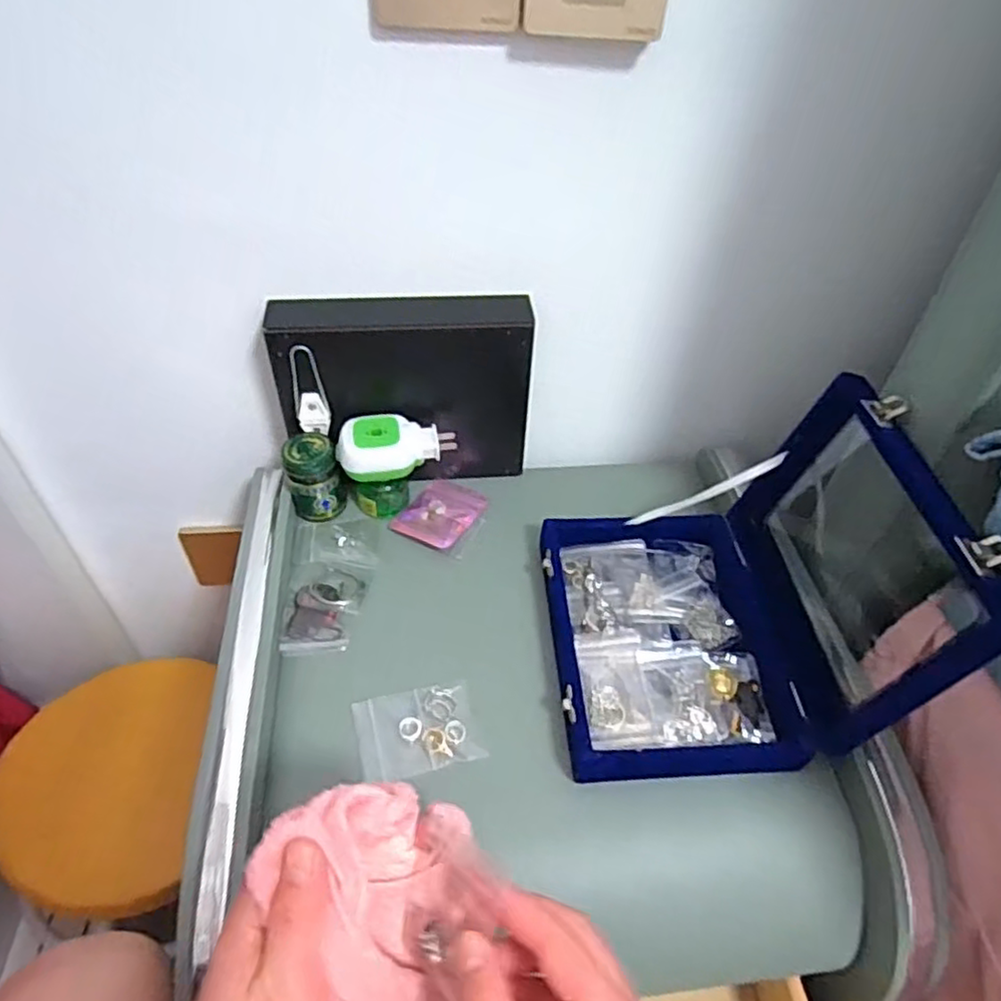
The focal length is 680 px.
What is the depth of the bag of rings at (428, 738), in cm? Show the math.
Endpoints: (357, 746), (472, 720)
True span ≈ 7.9 cm
Span in the image = √((472 - 357)² + (746 - 720)²) = 118 px
Depth = focal length · true span / span in the image = 680 · 7.9 / 118 = 45.5 cm
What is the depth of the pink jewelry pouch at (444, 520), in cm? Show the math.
Endpoints: (388, 525), (486, 498)
True span ≈ 8.8 cm
Span in the image = √((486 - 388)² + (525 - 498)²) = 102 px
Depth = focal length · true span / span in the image = 680 · 8.8 / 102 = 58.7 cm
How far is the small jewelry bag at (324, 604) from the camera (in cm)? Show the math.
Endpoints: (281, 652), (369, 577)
True span ≈ 8.8 cm
Span in the image = √((369 - 281)² + (652 - 577)²) = 116 px
Depth = focal length · true span / span in the image = 680 · 8.8 / 116 = 51.6 cm
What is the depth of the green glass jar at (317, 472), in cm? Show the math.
Endpoints: (301, 432), (325, 521)
True span ≈ 7.7 cm
Span in the image = √((325 - 301)² + (521 - 432)²) = 92 px
Depth = focal length · true span / span in the image = 680 · 7.7 / 92 = 56.9 cm
